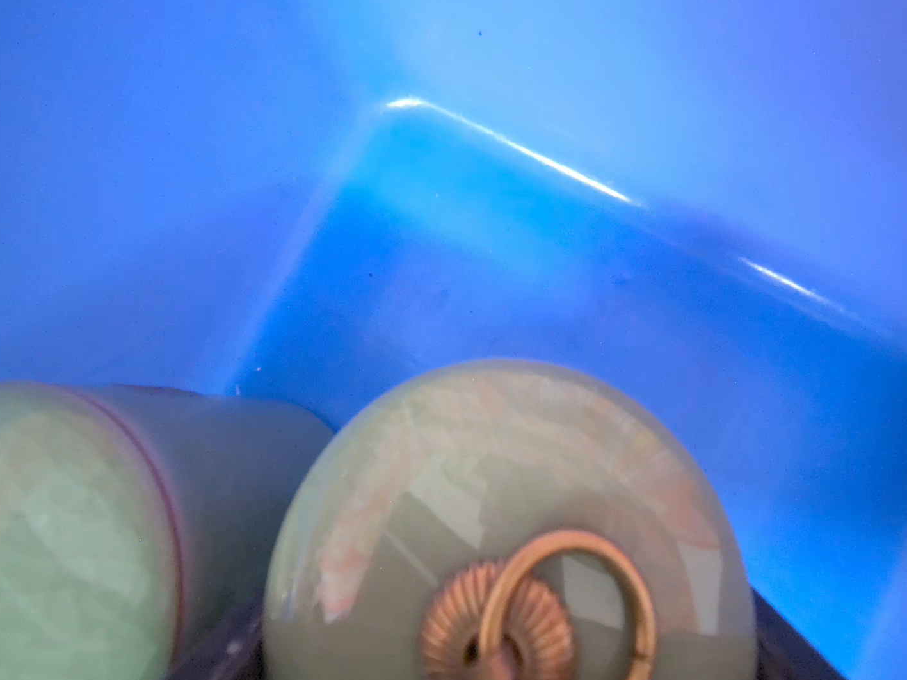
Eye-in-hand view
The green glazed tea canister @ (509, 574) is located 4.1 cm from the end effector's fingertips.
